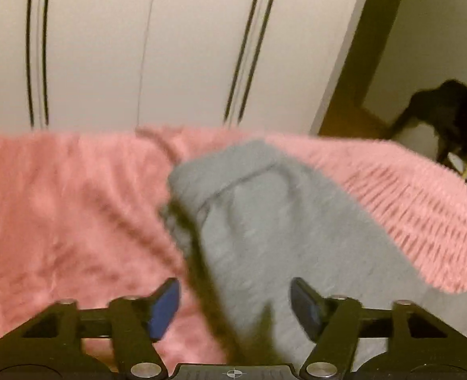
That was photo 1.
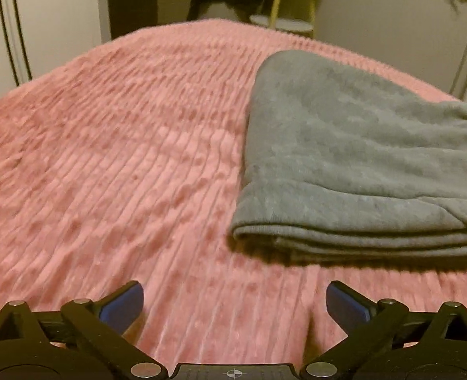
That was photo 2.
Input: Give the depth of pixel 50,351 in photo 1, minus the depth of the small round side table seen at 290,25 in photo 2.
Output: -151.4 cm
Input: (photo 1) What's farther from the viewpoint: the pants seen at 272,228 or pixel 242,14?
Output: pixel 242,14
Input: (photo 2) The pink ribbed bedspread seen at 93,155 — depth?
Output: 27.8 cm
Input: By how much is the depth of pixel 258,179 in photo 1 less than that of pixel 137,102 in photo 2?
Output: 9.2 cm
